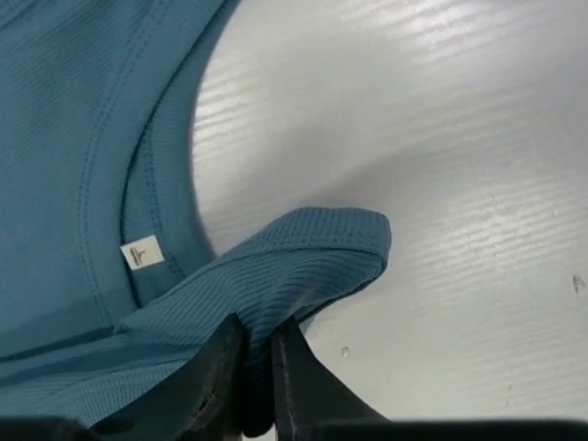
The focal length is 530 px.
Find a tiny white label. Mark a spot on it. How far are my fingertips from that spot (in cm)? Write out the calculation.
Where the fingertips would meet: at (257, 319), depth ≈ 14.9 cm
Tiny white label: at (139, 254), depth ≈ 21.3 cm
Forward = object depth − fingertip depth = 21.3 − 14.9 = 6.4 cm
Right of the fingertips ≈ -5.0 cm
Down from the fingertips ≈ -1.7 cm
Total distance = √(forward² + right² + down²) = √(6.4² + (-5.0)² + (-1.7)²) = 8.3 cm
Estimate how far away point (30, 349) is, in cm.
22.9
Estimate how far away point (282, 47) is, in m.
0.188
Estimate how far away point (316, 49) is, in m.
0.187
